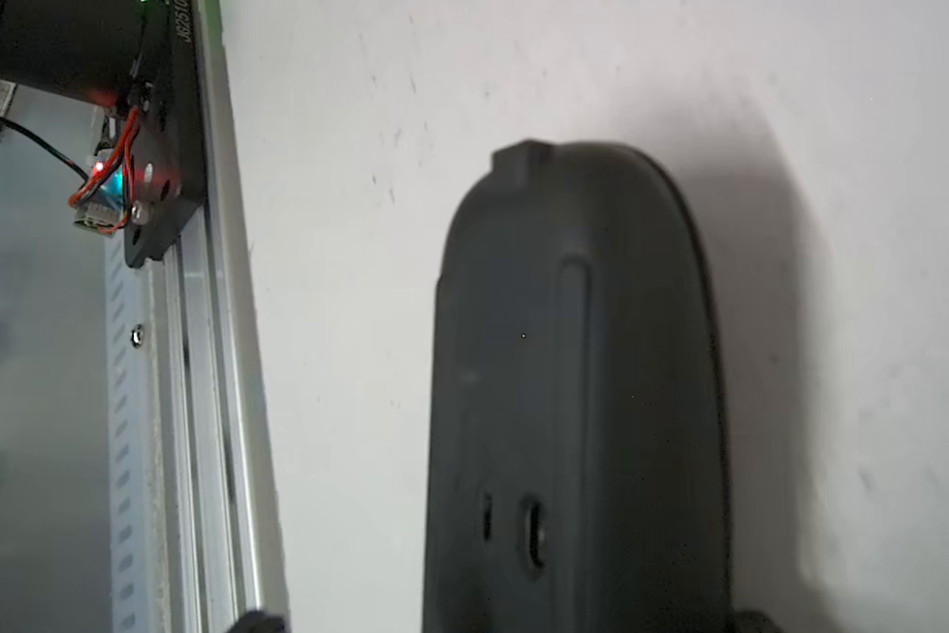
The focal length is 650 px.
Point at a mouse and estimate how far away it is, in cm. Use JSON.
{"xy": [572, 403], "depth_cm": 8.5}
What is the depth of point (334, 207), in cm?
18.3
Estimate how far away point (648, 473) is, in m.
0.084
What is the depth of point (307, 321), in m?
0.189
